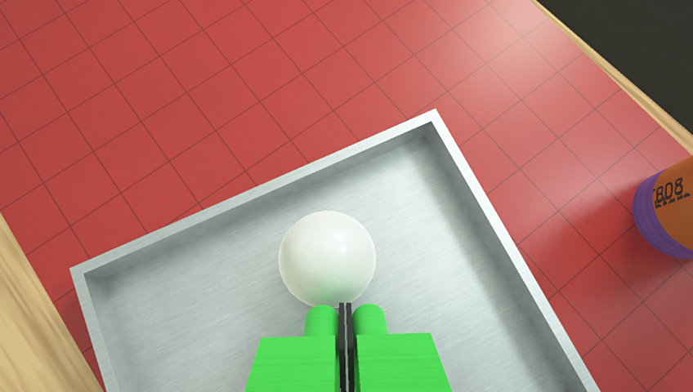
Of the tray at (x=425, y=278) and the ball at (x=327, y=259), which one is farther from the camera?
the tray
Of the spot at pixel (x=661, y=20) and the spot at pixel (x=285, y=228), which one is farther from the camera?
the spot at pixel (x=661, y=20)
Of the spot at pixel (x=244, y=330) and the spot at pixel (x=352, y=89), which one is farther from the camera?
the spot at pixel (x=352, y=89)
